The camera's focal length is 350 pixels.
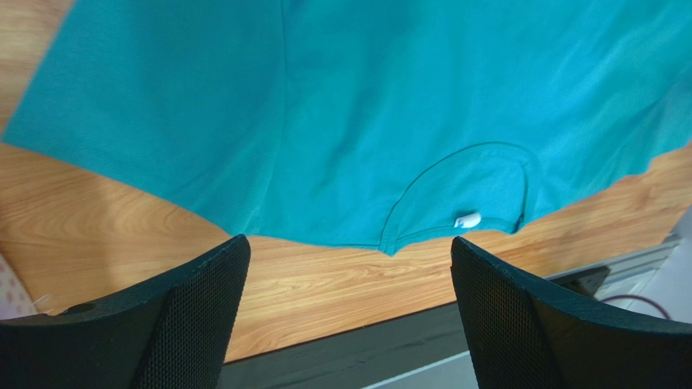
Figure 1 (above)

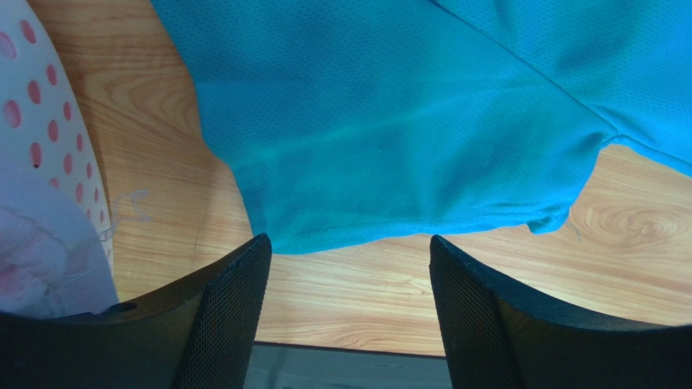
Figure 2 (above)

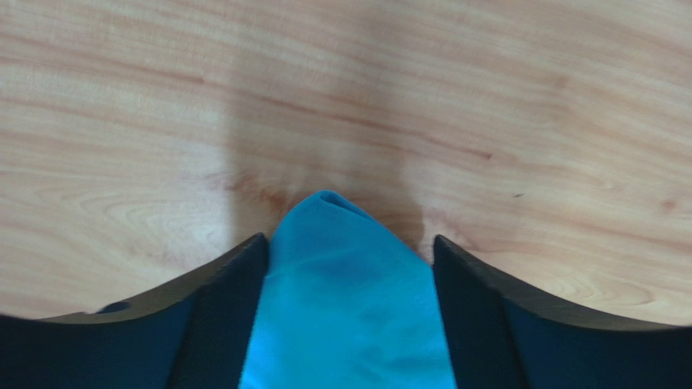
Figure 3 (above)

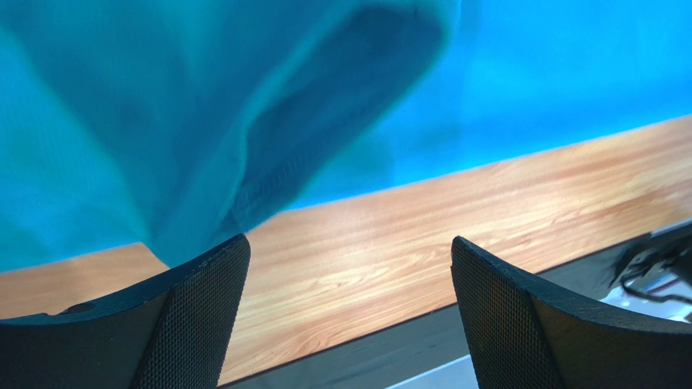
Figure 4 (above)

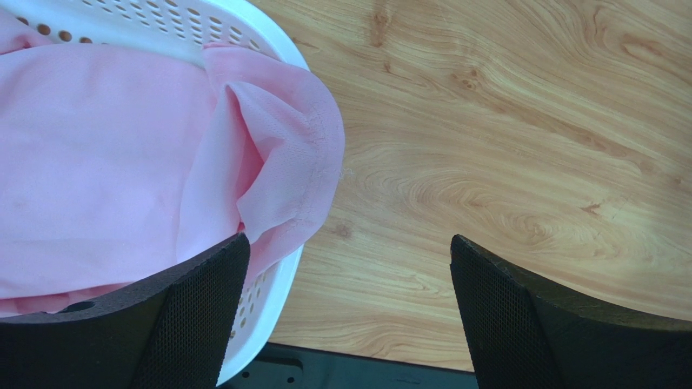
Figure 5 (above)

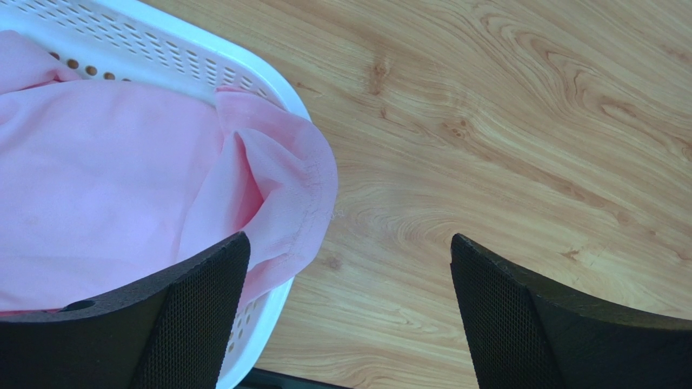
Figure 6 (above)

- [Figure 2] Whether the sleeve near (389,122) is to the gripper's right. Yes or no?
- Yes.
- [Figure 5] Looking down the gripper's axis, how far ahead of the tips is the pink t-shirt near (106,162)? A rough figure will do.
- Along the tool axis, the pink t-shirt near (106,162) sits beyond the tool tip by 82 mm.
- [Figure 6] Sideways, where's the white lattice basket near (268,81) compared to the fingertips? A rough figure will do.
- Seen from the wrist camera, the white lattice basket near (268,81) is offset from the fingertips by 48 mm to the left.
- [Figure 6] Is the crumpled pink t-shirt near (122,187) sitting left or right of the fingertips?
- The crumpled pink t-shirt near (122,187) is positioned to the gripper's left.
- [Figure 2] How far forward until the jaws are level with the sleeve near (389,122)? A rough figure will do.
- The forward distance from the fingertips along the tool axis to the sleeve near (389,122) is 29 mm.
